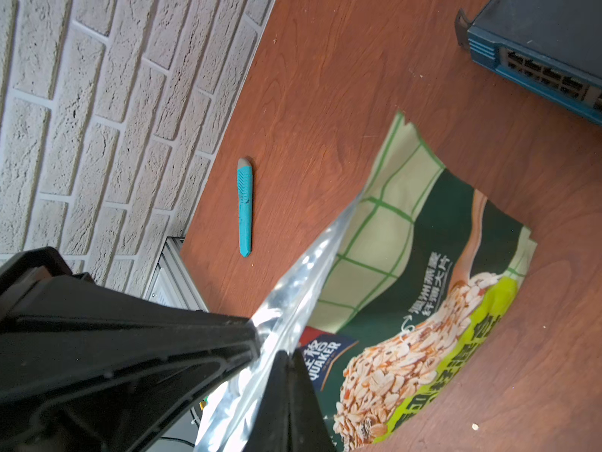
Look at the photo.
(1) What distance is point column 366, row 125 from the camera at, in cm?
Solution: 31.1
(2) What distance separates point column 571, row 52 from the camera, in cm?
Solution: 17.6
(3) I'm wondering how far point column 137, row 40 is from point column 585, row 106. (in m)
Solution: 0.545
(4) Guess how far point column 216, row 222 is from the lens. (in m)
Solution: 0.489
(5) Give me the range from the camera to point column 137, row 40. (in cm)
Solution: 39.2
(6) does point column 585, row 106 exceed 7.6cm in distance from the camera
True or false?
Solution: true
